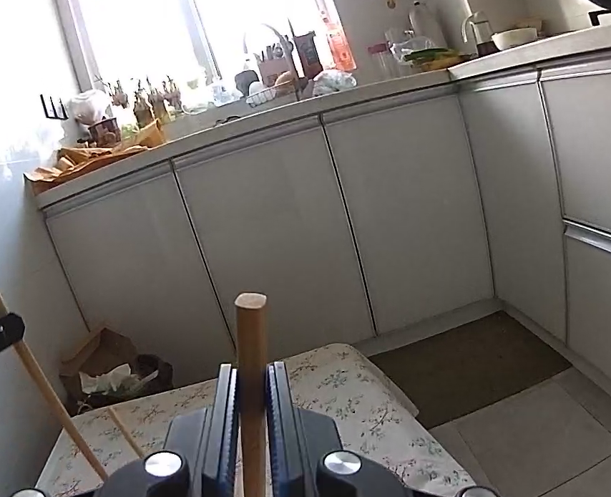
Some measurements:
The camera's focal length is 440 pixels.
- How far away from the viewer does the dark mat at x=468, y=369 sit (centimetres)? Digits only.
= 111.9
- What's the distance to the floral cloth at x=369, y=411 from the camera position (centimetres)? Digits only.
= 60.1
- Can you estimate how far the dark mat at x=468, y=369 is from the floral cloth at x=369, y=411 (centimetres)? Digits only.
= 63.5
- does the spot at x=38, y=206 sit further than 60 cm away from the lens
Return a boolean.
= True
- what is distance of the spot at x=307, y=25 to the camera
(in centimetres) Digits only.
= 163.8
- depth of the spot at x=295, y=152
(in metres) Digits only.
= 1.107
